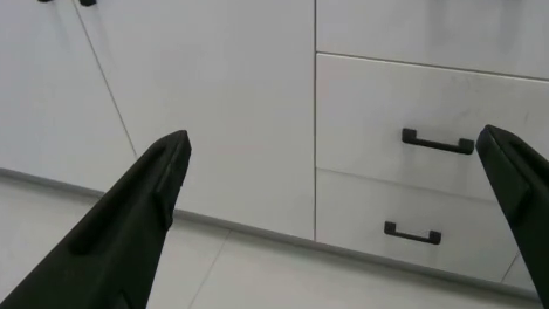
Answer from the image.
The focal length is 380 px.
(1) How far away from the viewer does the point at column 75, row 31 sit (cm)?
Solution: 64.2
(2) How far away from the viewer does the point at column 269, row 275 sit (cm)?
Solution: 82.6
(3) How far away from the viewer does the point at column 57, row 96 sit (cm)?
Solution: 75.6
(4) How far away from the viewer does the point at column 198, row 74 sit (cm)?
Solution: 61.1
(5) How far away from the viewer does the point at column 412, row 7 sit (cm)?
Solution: 44.5
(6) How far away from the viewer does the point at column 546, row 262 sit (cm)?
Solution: 8.9
